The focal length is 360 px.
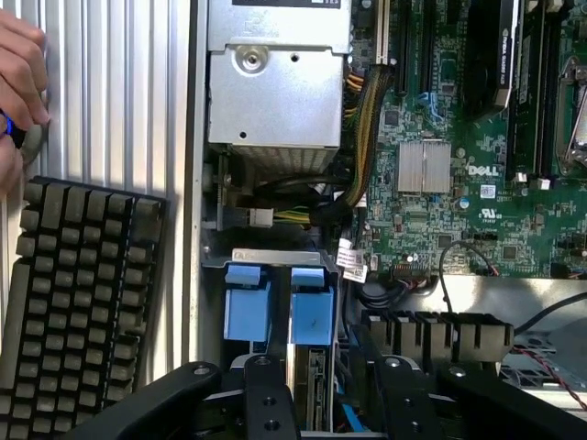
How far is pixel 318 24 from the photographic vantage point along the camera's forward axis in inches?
6.58

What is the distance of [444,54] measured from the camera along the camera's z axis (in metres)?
0.311

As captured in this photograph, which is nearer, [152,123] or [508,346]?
[508,346]

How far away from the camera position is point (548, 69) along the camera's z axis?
0.306 meters

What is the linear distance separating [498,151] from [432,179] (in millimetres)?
66

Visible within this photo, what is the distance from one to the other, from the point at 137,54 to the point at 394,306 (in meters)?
0.339

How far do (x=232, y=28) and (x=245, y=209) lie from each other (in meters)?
0.089

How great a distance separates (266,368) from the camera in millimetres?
105

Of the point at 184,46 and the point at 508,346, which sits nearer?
the point at 508,346

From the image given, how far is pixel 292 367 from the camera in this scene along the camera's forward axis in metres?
0.192

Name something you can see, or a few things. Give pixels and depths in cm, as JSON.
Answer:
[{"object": "disk", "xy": [308, 367], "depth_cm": 19.2}, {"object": "ribbed table", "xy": [120, 92], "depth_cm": 34.2}, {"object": "keyboard", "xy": [72, 312], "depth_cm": 31.7}]

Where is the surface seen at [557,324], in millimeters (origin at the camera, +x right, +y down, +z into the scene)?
(244, 92, 330)

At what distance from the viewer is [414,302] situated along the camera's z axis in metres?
0.332

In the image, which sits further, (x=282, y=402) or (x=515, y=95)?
(x=515, y=95)

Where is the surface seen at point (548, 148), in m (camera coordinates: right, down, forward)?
(0.217, -0.064, 0.304)

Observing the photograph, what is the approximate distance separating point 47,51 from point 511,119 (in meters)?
0.432

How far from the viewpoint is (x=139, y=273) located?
0.310 meters

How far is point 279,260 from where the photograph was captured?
183 millimetres
